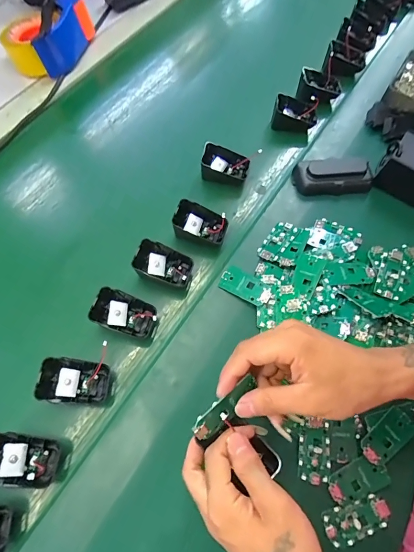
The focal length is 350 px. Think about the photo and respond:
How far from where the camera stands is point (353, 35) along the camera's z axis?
0.61 m

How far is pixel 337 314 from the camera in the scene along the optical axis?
399 millimetres

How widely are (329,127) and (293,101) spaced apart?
72 mm

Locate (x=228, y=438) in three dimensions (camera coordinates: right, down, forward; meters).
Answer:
(0.018, 0.132, 0.284)

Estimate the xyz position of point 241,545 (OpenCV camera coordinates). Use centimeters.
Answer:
(2.4, 18.8, 24.5)

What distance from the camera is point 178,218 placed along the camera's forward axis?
0.45 meters

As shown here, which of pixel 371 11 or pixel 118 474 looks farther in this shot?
pixel 371 11

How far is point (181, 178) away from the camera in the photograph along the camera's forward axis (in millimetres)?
573

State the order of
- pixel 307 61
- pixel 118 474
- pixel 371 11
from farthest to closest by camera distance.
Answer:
pixel 307 61 → pixel 371 11 → pixel 118 474

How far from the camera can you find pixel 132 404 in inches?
14.66

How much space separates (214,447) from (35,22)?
28.17 inches

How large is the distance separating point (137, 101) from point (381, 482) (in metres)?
0.62

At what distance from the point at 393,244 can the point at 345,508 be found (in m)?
0.31

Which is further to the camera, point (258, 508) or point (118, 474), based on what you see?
point (118, 474)

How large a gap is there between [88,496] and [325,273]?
348 mm

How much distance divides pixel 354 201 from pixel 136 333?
1.146 ft

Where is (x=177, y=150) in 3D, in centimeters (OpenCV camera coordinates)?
(-4.9, -21.0, 58.7)

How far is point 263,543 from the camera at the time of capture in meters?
0.24

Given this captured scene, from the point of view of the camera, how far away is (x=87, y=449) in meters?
0.36

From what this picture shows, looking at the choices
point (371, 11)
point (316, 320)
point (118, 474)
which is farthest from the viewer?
point (371, 11)

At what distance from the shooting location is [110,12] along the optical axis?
0.68 meters

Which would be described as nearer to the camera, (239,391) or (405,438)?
(239,391)

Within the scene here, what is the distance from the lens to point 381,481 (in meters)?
0.35
